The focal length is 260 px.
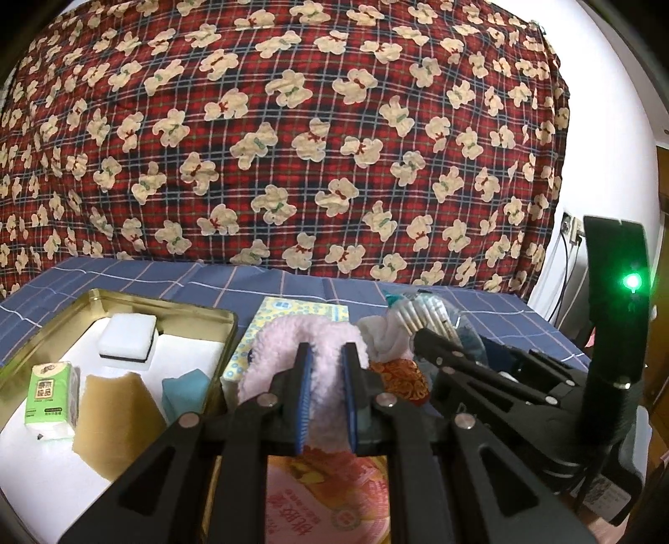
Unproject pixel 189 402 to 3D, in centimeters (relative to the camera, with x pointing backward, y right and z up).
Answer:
(-14.9, -9.8, -8.3)

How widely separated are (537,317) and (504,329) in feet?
0.630

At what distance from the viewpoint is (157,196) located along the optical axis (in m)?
0.364

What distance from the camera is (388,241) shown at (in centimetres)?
49.4

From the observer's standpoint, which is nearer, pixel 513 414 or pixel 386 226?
pixel 513 414

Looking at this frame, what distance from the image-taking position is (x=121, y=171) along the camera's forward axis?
1.063 ft

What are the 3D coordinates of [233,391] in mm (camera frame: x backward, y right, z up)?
(-162, -66, -75)

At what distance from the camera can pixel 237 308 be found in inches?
13.18

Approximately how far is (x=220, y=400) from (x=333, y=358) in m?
0.105

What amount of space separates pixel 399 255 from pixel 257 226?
0.286m

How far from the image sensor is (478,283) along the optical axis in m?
0.565

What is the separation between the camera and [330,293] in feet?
1.390

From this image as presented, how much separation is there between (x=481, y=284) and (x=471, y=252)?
10.6cm

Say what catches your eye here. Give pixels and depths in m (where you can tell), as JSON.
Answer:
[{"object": "pink printed pack", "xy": [335, 502], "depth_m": 0.087}, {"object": "green tissue pack", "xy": [52, 400]}, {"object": "teal cloth", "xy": [184, 389], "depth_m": 0.158}, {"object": "yellow tissue box", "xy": [293, 312]}, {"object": "white sponge", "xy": [128, 339], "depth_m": 0.178}, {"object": "gold tin", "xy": [126, 301], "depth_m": 0.217}]

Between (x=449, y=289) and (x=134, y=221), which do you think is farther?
(x=449, y=289)

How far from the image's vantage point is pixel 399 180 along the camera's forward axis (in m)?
0.438

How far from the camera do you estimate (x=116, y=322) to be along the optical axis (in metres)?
0.189

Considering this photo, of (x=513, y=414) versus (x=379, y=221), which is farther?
(x=379, y=221)
